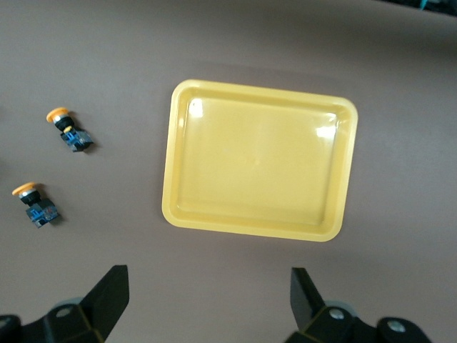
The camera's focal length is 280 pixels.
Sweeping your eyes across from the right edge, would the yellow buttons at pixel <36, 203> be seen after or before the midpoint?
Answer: after
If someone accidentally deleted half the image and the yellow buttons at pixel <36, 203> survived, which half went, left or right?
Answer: right
